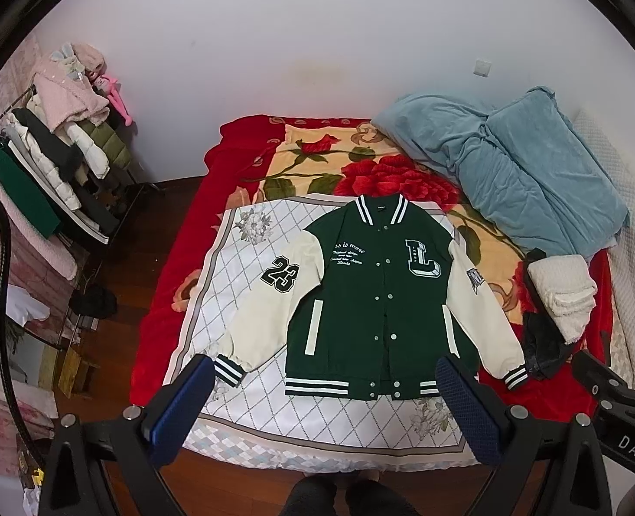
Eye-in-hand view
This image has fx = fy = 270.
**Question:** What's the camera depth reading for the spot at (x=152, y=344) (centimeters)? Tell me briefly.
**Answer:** Its depth is about 63.6 cm.

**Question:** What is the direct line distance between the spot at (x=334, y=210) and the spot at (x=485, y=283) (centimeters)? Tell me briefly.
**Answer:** I'd say 53.9 cm.

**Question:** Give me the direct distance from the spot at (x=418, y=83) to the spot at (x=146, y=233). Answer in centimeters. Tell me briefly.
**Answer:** My estimate is 176.9 cm.

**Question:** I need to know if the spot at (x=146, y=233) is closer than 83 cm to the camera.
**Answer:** nope

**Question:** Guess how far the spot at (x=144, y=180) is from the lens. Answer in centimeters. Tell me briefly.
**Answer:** It's roughly 164.1 cm from the lens.

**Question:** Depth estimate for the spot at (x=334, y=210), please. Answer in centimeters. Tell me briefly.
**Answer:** It's 88.4 cm away.

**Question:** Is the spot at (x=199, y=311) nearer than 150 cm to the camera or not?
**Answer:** yep

